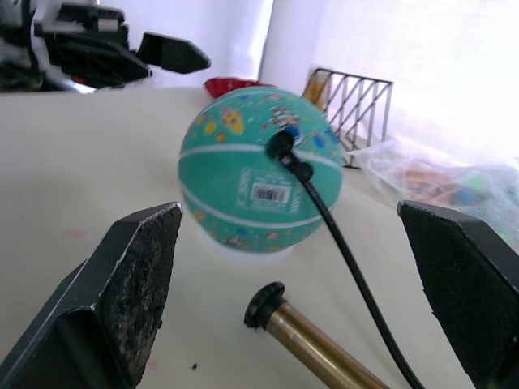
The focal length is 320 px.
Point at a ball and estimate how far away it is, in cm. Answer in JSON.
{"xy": [242, 196], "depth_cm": 28.1}
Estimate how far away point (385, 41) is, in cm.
78.4
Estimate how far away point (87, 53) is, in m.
0.218
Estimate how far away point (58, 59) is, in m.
0.225
